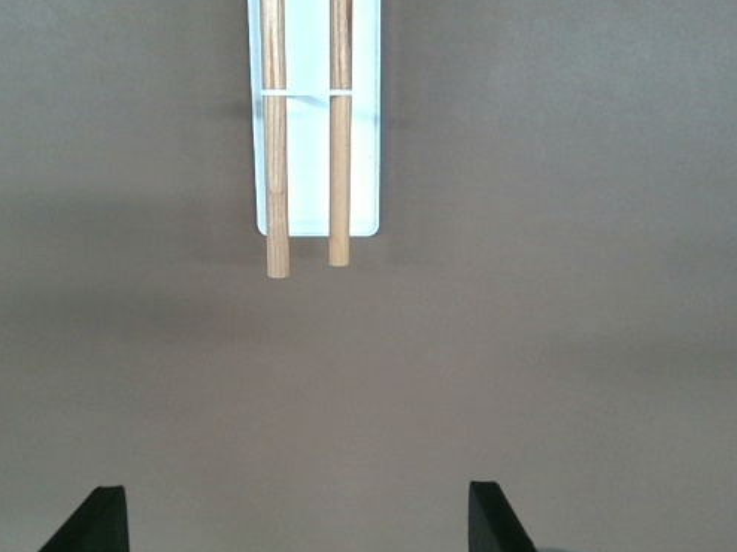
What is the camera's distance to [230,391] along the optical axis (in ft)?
1.80

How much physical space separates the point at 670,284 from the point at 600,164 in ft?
0.43

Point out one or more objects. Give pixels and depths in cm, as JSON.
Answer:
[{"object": "rack", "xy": [303, 91], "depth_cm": 44.6}]

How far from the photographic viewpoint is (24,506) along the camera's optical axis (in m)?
0.57

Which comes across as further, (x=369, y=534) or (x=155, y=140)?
(x=369, y=534)

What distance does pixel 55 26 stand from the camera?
0.46m

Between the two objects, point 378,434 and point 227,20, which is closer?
point 227,20

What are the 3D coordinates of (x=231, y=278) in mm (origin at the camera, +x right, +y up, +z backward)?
(-124, -2, -518)

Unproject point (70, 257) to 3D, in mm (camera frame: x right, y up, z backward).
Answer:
(-269, 17, -506)

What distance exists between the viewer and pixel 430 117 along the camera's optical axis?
1.594 feet

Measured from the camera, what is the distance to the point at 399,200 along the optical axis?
0.50 m

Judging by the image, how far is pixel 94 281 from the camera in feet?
1.68

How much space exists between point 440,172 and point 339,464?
0.985 ft

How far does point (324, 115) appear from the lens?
0.46 metres

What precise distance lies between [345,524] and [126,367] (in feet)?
0.89

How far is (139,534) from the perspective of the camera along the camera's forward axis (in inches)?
23.17

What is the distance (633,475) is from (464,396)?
0.19m

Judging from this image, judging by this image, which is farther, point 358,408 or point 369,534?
point 369,534
